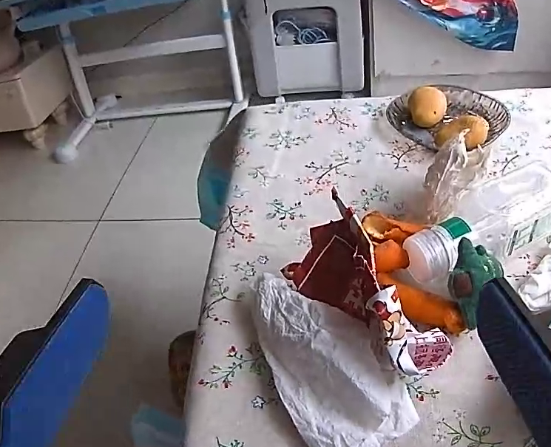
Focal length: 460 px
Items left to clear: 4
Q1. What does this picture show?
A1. It shows a flower-patterned tablecloth with wrappers, a tissue, a clear plastic bottle and a dish of fruit on it, seen from between two gripper fingers.

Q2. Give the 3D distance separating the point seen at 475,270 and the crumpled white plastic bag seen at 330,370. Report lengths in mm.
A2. 126

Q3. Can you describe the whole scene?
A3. A table with a floral tablecloth holds a cluttered pile that includes a torn red wrapper, a white tissue, orange items, a clear plastic bottle and a small green object. A patterned dish with two yellowish-orange fruits sits toward the back. Pale floor tiles and some furniture are visible beyond the table, and two blue-and-black gripper fingers show at the edges.

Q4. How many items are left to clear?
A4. There are 4 items left to clear.

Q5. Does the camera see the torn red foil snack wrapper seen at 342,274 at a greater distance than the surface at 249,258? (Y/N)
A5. N

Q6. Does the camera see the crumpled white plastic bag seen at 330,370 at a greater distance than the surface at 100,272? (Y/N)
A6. N

